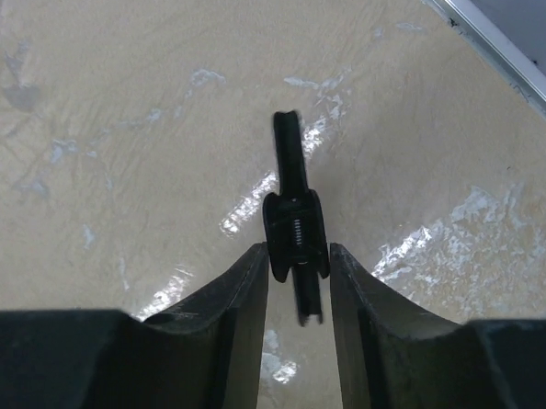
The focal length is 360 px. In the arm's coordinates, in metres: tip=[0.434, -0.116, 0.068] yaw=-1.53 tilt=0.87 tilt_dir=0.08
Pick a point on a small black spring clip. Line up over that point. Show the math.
Small black spring clip: pixel (294, 218)
Going straight down, the gripper lands at: (298, 250)
Offset right in the picture ≈ -0.002 m
Offset up in the picture ≈ 0.013 m
Picture right, in the arm's axes = (cos(yaw), sin(yaw)) = (cos(-1.53), sin(-1.53)) = (0.041, -0.999)
Picture up, in the arm's axes = (-sin(yaw), cos(yaw)) = (0.999, 0.041)
Move = offset right × picture right + offset up × picture up = -0.002 × (0.041, -0.999) + 0.013 × (0.999, 0.041) = (0.013, 0.003) m
New position = tip + move = (0.434, -0.116) + (0.013, 0.003) = (0.447, -0.113) m
Distance to move = √(0.013² + 0.003²) = 0.013 m
Already lined up (within 0.02 m)? 0.013 < 0.02, so yes
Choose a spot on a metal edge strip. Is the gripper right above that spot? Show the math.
Metal edge strip: pixel (516, 60)
Going straight down, the gripper lands at: (298, 250)
Offset right in the picture ≈ 0.114 m
Offset up in the picture ≈ 0.097 m
Picture right, in the arm's axes = (cos(yaw), sin(yaw)) = (cos(-1.53), sin(-1.53)) = (0.041, -0.999)
Picture up, in the arm's axes = (-sin(yaw), cos(yaw)) = (0.999, 0.041)
Move = offset right × picture right + offset up × picture up = 0.114 × (0.041, -0.999) + 0.097 × (0.999, 0.041) = (0.102, -0.110) m
New position = tip + move = (0.434, -0.116) + (0.102, -0.110) = (0.536, -0.226) m
Distance to move = √(0.102² + (-0.110)²) = 0.150 m
Lined up (within 0.02 m)? 0.150 ≥ 0.02, so no
